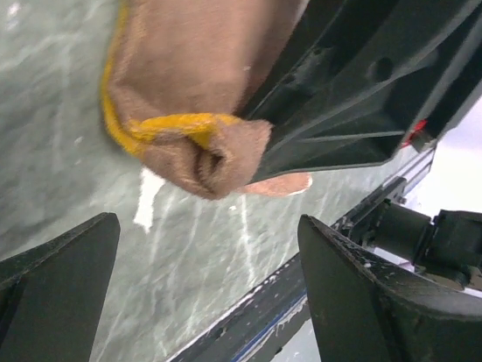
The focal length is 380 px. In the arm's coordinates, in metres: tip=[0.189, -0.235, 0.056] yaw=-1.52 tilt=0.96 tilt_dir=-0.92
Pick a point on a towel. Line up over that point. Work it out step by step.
Towel: at (203, 59)
Spot straight below the gripper: (130, 184)
Error right in the image ≈ 0.029 m
Error up in the image ≈ 0.057 m
Image right, in the arm's axes = (cos(yaw), sin(yaw)) = (cos(-1.52), sin(-1.52)) = (0.051, -0.999)
Image up, in the arm's axes = (-sin(yaw), cos(yaw)) = (0.999, 0.051)
Move = error right × image right + error up × image up = 0.029 × (0.051, -0.999) + 0.057 × (0.999, 0.051) = (0.058, -0.026) m
New position = tip + move = (0.189, -0.235) + (0.058, -0.026) = (0.247, -0.261) m
Length of the move = √(0.058² + (-0.026)²) = 0.064 m
Lined up to begin with (within 0.02 m)? 0.064 ≥ 0.02, so no
